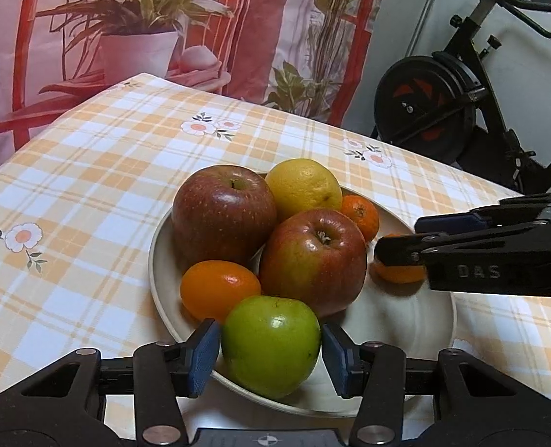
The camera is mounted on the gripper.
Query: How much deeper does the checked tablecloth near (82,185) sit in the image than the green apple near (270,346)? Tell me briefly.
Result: 13.5 centimetres.
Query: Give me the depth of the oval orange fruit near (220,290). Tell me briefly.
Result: 18.0 centimetres.
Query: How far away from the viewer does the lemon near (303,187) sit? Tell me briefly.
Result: Estimated at 23.3 centimetres.
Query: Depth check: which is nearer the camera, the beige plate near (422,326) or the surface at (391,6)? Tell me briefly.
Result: Going with the beige plate near (422,326).
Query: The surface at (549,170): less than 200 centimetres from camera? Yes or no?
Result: Yes.
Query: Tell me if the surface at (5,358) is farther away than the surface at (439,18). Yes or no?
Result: No.
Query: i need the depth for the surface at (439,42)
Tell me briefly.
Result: The camera is 143.4 centimetres from the surface at (439,42).
